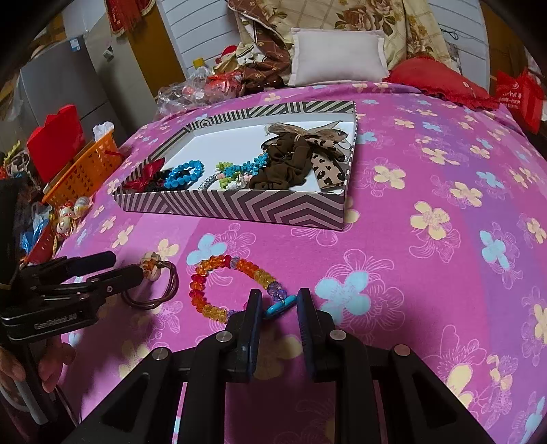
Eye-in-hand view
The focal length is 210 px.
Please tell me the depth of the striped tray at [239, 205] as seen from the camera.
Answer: 167 mm
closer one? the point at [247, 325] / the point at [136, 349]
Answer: The point at [247, 325]
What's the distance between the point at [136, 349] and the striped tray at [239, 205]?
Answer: 150 mm
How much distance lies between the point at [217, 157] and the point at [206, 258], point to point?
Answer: 182 mm
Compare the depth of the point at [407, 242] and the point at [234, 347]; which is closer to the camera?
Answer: The point at [234, 347]
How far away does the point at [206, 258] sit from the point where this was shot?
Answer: 172 mm
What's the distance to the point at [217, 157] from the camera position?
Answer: 286 mm
